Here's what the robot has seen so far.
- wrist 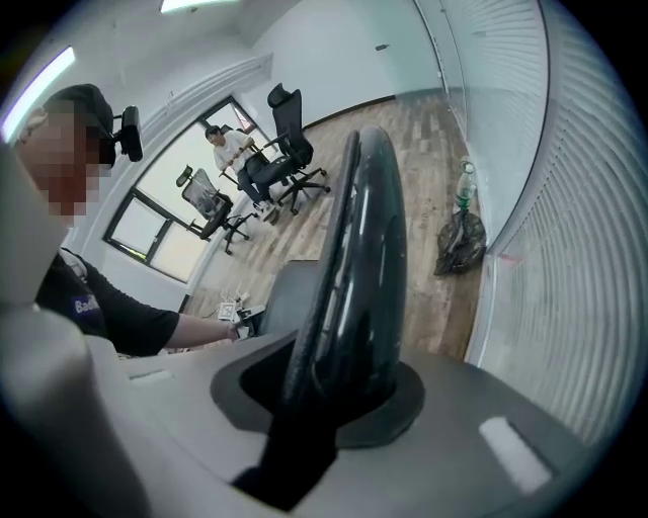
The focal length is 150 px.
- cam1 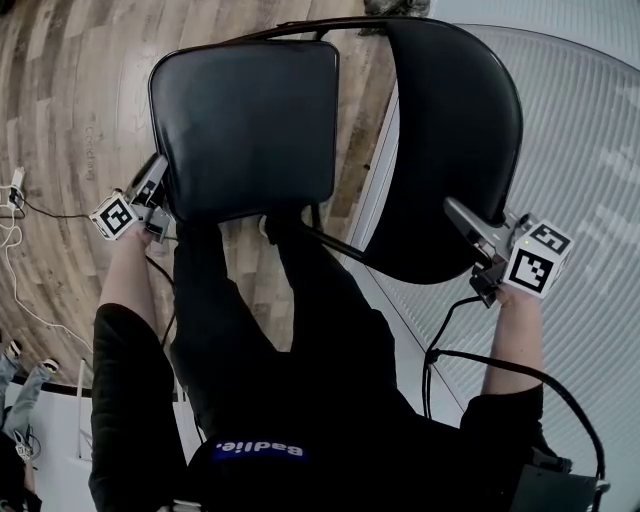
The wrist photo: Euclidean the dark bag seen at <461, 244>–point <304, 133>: 397 cm
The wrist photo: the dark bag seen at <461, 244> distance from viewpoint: 56 cm
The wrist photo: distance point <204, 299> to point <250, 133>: 352 cm
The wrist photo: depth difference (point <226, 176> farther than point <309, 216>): 40 cm
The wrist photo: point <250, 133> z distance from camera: 275 cm
